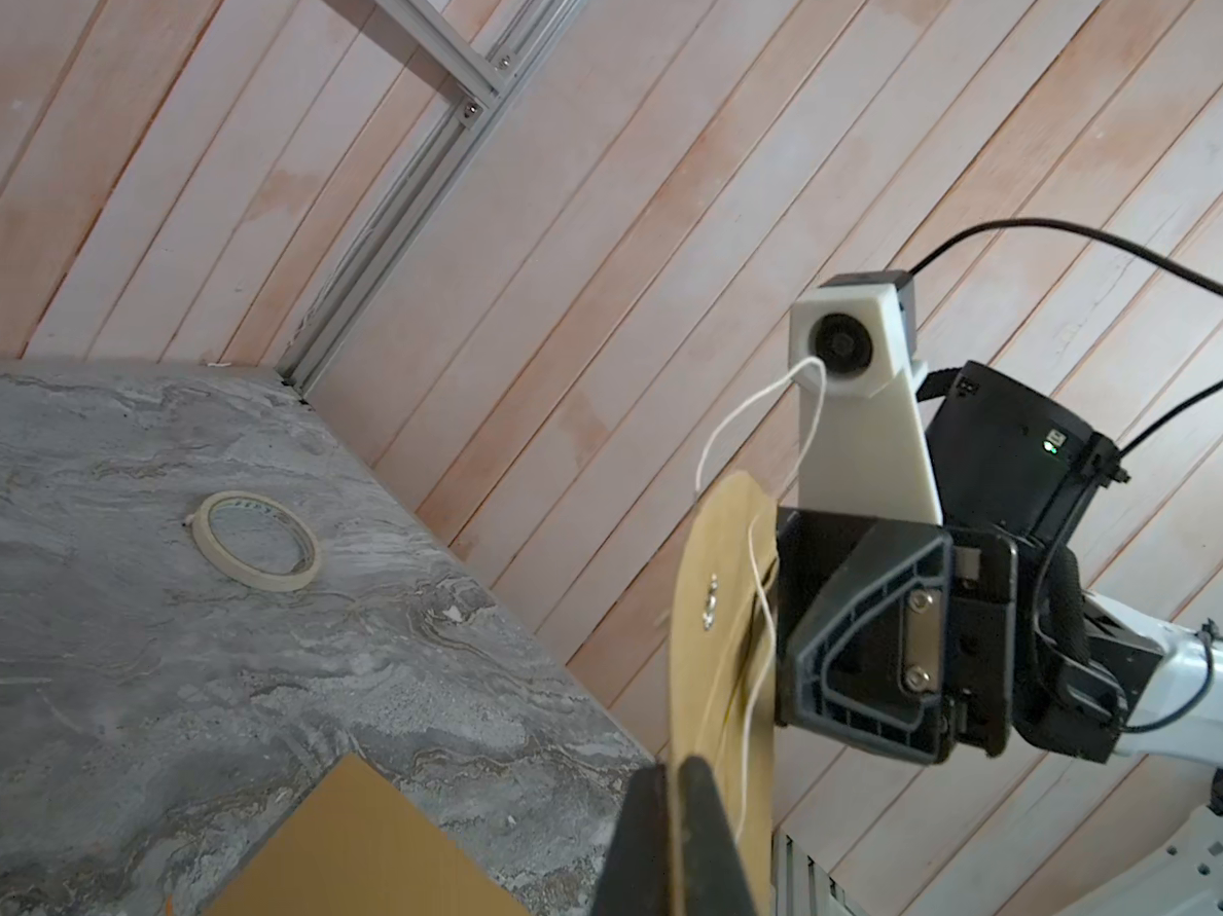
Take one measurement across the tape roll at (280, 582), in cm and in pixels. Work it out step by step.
Actual size: about 9.5 cm
Edges: (202, 502), (311, 581)
Size in the image = sqrt((311 - 202)^2 + (581 - 502)^2) = 135 px
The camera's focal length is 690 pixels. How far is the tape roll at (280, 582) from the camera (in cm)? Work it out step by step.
Distance from the camera = focal length * actual size / size in the image = 690 * 9.5 / 135 = 48.6 cm
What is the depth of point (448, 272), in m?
0.778
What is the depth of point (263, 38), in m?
0.531
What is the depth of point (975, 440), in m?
0.286
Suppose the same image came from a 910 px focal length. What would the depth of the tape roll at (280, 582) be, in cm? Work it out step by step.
Distance from the camera = focal length * actual size / size in the image = 910 * 9.5 / 135 = 64.0 cm
